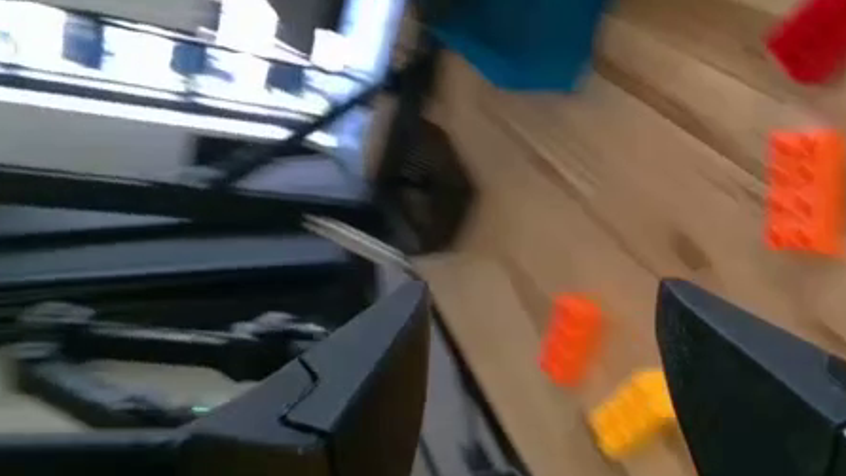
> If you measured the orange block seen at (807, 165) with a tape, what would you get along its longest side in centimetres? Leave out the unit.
6.1
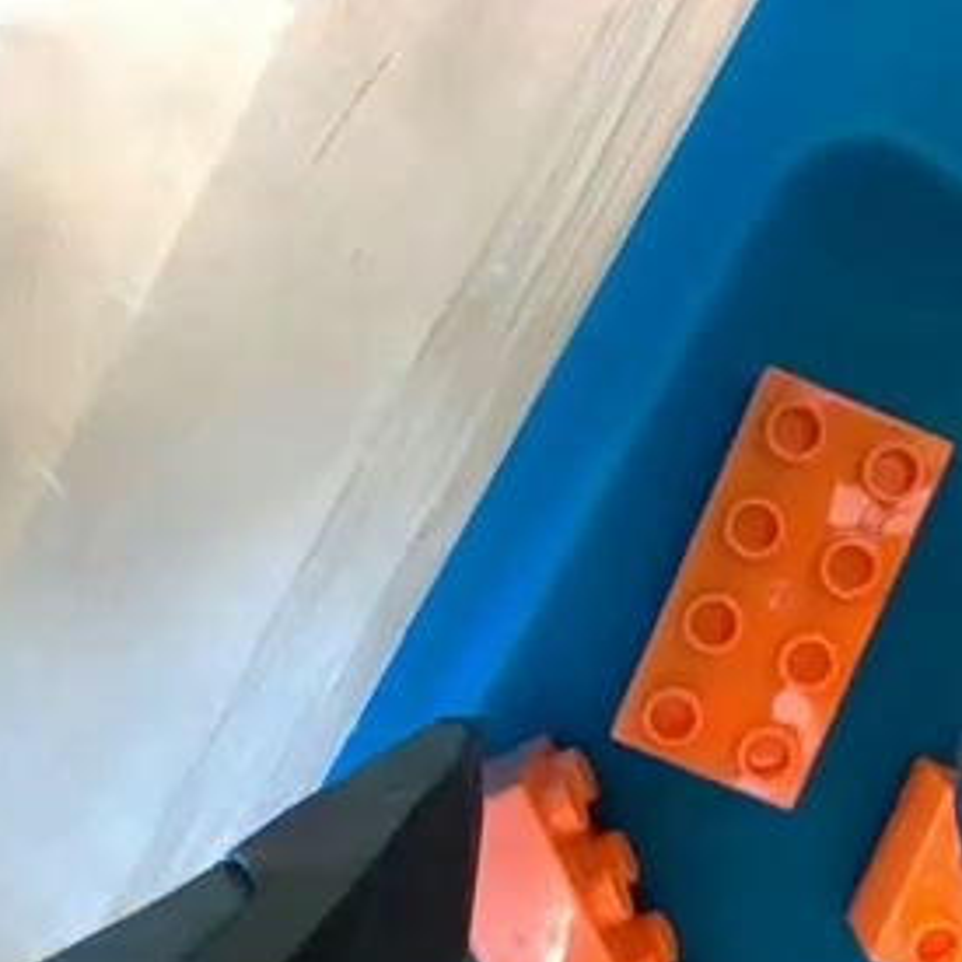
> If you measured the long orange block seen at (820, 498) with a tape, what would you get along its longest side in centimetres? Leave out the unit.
6.3
